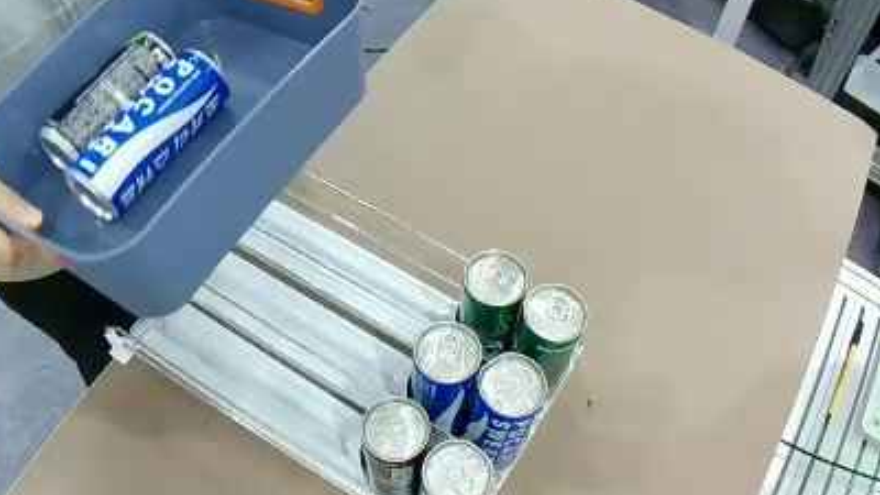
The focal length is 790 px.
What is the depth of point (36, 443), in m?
1.630
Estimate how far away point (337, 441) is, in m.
0.702
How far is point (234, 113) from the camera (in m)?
0.580
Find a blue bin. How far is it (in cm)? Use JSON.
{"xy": [273, 18], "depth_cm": 59.6}
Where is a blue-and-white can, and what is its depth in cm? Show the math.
Position in the image: (509, 403)
Opposite edges: (476, 394), (532, 424)
Size in the image = √((532 - 476)² + (424 - 394)²) = 64 px
Real size ≈ 4.8 cm
Distance = focal length × real size / size in the image = 790 × 4.8 / 64 = 59.2 cm
